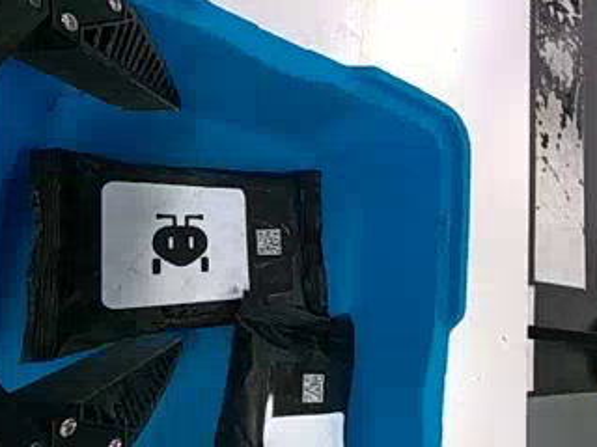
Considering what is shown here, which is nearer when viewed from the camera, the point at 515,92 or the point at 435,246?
the point at 435,246

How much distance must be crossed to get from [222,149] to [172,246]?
0.068m

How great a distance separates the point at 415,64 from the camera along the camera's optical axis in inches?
12.50

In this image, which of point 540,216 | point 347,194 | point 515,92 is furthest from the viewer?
point 540,216

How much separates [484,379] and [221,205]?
259 millimetres

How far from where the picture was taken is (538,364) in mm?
1574

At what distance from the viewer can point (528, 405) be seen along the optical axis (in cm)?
151.6

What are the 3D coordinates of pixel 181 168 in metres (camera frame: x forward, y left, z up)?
(0.206, 0.058, 0.027)

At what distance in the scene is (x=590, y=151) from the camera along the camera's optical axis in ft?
6.293

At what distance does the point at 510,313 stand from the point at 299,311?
22.4 centimetres

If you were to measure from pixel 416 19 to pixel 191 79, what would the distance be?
21.7 cm

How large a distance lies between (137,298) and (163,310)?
13mm

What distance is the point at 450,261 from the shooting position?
0.709 feet

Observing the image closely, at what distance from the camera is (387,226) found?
0.251 meters

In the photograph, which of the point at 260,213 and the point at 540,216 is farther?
the point at 540,216

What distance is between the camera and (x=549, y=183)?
172.1cm

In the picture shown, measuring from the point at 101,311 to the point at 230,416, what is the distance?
82 millimetres

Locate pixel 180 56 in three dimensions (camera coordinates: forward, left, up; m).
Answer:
(0.186, 0.053, 0.076)

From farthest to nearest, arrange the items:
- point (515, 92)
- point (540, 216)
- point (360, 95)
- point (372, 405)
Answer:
point (540, 216), point (515, 92), point (372, 405), point (360, 95)

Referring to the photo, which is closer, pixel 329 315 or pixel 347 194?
pixel 329 315

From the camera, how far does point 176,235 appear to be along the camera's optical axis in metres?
0.197

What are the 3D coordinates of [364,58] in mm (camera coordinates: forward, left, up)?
(293, -49, 121)

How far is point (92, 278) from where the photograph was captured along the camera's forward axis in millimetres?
180
